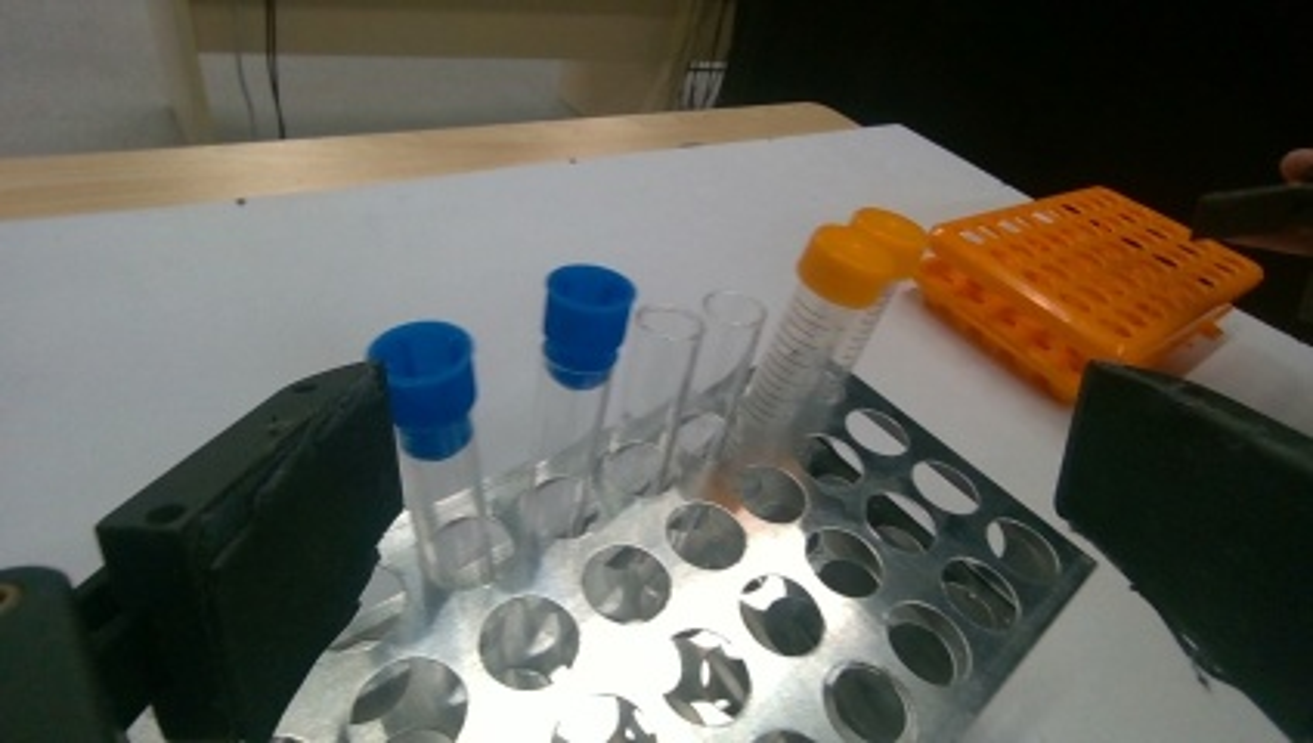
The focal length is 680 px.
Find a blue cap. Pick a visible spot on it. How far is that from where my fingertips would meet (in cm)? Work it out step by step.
Where the fingertips would meet: at (715, 383), depth ≈ 11.2 cm
Blue cap: at (422, 348), depth ≈ 10.9 cm
Ahead = object depth − fingertip depth = 10.9 − 11.2 = -0.3 cm
Right of the fingertips ≈ -4.8 cm
Down from the fingertips ≈ -0.6 cm
Distance = √(ahead² + right² + down²) = √((-0.3)² + (-4.8)² + (-0.6)²) = 4.8 cm
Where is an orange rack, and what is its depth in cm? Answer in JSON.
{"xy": [1069, 277], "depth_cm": 37.3}
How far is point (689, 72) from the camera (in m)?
1.855
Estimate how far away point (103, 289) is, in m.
0.270
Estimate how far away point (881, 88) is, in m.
1.386
